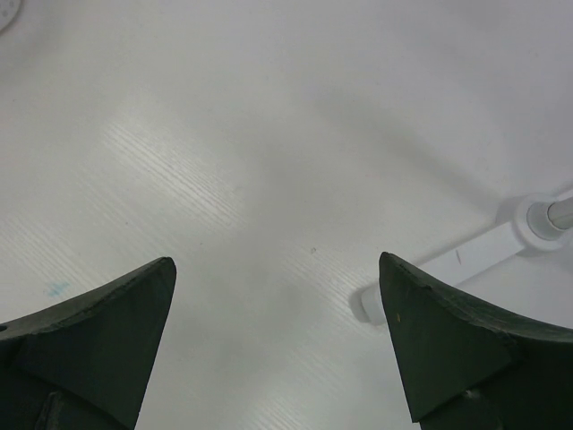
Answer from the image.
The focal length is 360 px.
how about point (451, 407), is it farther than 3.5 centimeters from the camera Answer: yep
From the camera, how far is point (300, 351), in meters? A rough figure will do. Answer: Roughly 0.30 meters from the viewpoint.
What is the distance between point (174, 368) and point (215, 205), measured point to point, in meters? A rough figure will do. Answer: Around 0.14 meters, point to point.
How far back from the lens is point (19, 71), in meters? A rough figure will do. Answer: It's roughly 0.33 meters from the lens.
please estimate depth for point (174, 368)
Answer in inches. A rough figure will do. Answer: Maybe 11 inches.
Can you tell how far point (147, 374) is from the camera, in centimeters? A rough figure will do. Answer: Estimated at 12 centimeters.
